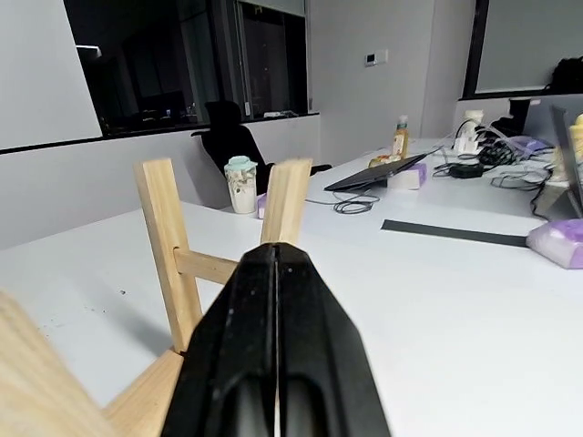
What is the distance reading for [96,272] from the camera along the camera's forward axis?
0.546 metres

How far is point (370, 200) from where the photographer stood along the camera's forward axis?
0.812 metres

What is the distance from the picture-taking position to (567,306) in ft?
1.166

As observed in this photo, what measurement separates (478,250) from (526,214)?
0.249 metres

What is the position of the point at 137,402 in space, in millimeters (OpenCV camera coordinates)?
(-136, 158, 260)

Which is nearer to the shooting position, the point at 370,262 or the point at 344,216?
the point at 370,262

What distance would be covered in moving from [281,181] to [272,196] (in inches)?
0.44

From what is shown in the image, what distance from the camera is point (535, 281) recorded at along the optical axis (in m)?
0.409

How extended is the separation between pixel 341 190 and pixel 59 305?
0.774 m

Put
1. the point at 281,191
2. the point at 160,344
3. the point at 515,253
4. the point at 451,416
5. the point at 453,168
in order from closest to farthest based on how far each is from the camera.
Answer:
1. the point at 281,191
2. the point at 451,416
3. the point at 160,344
4. the point at 515,253
5. the point at 453,168

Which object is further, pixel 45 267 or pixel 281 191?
pixel 45 267

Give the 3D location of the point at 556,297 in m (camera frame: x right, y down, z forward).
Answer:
(0.373, 0.085, 0.374)

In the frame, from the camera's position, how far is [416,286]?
424 mm

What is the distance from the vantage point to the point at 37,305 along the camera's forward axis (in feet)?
1.496

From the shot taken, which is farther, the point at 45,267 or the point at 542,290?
the point at 45,267

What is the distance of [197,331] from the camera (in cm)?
6.5

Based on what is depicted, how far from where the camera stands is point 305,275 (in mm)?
74

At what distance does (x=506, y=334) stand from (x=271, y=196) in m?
0.335

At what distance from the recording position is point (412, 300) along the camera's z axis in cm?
39.3

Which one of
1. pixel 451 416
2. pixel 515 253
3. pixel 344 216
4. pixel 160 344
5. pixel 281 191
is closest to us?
pixel 281 191

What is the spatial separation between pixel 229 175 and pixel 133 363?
0.532 m

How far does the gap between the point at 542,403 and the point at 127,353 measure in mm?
441

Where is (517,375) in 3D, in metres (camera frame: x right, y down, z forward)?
(0.236, 0.141, 0.276)
